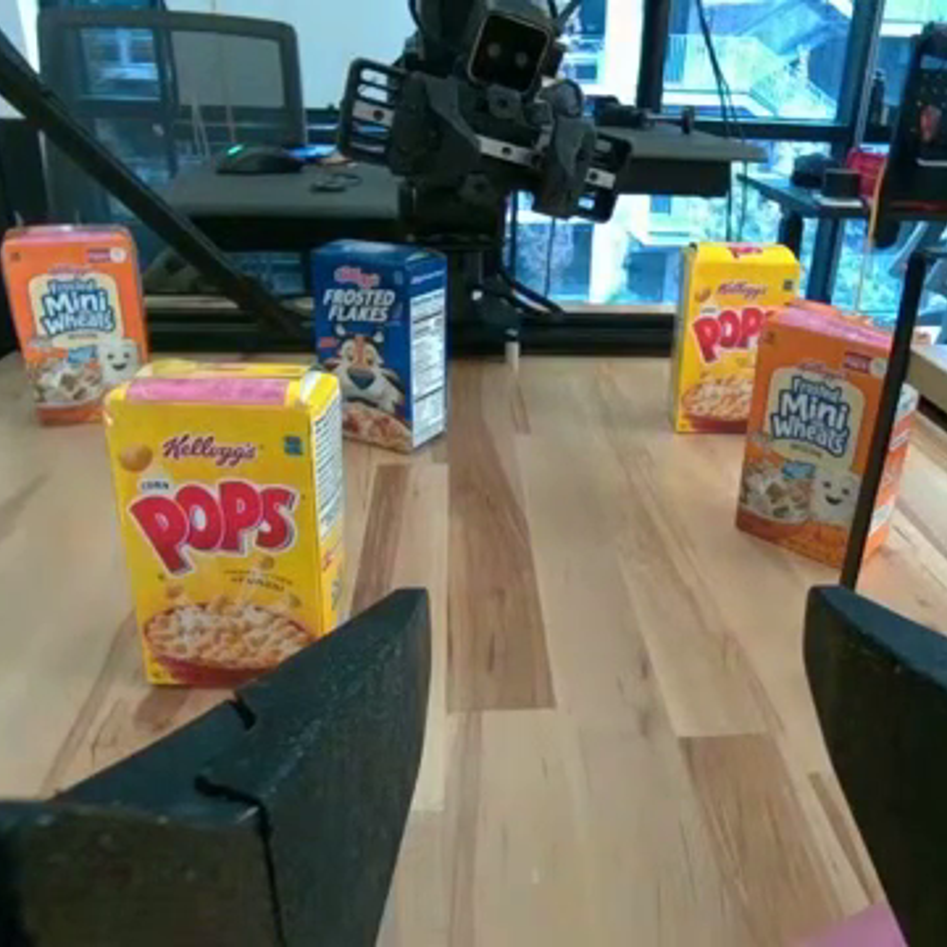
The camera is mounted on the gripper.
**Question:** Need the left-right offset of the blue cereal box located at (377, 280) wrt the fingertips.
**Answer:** Probably 114 millimeters left.

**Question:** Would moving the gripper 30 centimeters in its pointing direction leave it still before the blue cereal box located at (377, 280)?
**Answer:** Yes.

